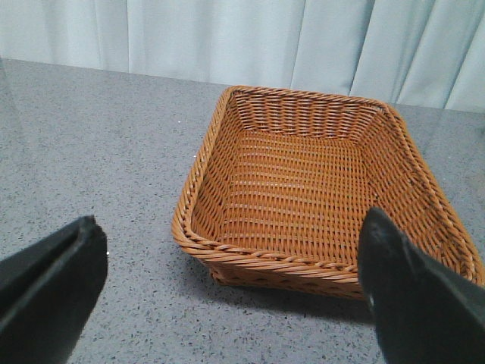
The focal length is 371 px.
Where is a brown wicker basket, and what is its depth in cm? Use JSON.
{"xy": [318, 190], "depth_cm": 43.7}
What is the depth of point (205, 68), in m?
0.719
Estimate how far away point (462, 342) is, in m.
0.067
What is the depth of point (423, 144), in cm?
58.6
